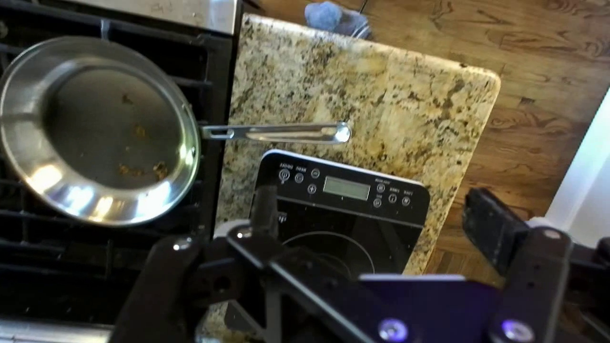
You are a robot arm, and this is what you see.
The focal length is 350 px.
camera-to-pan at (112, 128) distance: 52.8 centimetres
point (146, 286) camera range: 9.0 centimetres
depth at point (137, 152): 54.6 centimetres
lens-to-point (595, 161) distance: 163.6 centimetres
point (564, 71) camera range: 154.9 centimetres
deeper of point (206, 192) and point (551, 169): point (551, 169)
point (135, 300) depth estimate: 8.6 centimetres
